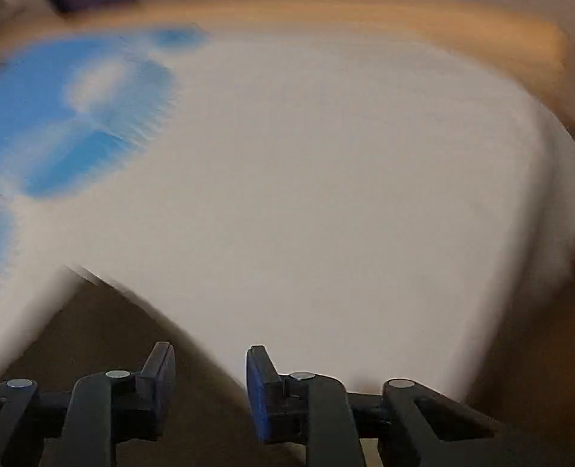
> Can you estimate how far the spot at pixel (x=45, y=357) is from the spot at pixel (x=224, y=368), in meters? Digits only.
0.168
> How far off is the spot at pixel (x=411, y=296) from the spot at pixel (x=15, y=166), in meters? Digits only.
0.588
> From where this photo was taken, how far away is the spot at pixel (x=45, y=357), in meters? Digits only.
0.326
> Which of the spot at pixel (x=224, y=368) and the spot at pixel (x=15, y=166) is at the front, depth-wise?
spot at pixel (x=224, y=368)
> In the actual world, the spot at pixel (x=284, y=47) is how far from the spot at pixel (x=384, y=2), in meters? Digits only.
0.166
> Can you tell how far the spot at pixel (x=411, y=296) is from the camera, in meters? Digits only.
0.281
> At what distance from the camera does the spot at pixel (x=284, y=47) appear, in meters? Digits only.
0.544
> Report the depth value at the spot at pixel (x=206, y=70). Report lengths in meters. Digits only.
0.565
